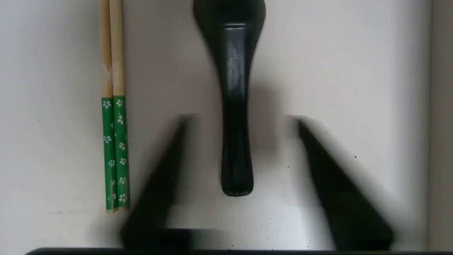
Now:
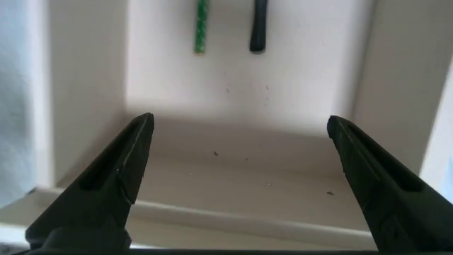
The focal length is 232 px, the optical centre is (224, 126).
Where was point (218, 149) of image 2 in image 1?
out of view
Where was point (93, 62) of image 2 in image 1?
out of view
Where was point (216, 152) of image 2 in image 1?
out of view
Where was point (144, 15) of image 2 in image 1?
out of view
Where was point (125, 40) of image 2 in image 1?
out of view
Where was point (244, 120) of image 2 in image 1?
out of view
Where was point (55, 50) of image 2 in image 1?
out of view
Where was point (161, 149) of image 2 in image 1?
out of view
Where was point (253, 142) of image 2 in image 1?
out of view
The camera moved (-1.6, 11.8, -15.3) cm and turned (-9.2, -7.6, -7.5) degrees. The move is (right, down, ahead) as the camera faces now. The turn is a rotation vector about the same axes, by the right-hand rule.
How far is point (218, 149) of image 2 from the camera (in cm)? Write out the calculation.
In image 1: out of view, so can't triangulate
Depth: about 34.7 cm
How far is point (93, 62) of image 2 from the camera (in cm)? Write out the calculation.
In image 1: out of view, so can't triangulate
Depth: about 26.4 cm
